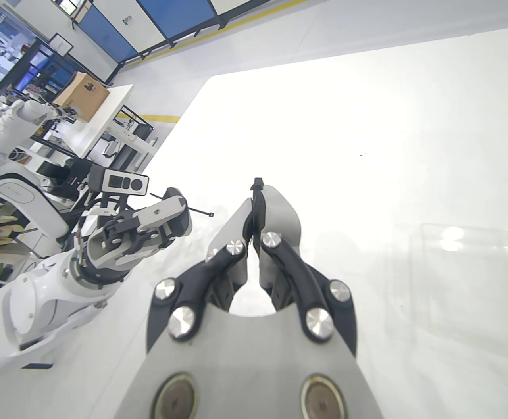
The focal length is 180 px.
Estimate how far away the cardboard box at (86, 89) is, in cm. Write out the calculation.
Physical span ≈ 27.0 cm
Opposite edges: (73, 108), (94, 79)
Apparent span = √((94 - 73)² + (108 - 79)²) = 36 px
Depth = focal length · physical span / apparent span = 180 · 27.0 / 36 = 135.0 cm
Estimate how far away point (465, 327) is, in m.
0.160
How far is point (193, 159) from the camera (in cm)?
45.8
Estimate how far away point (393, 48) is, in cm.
32.2
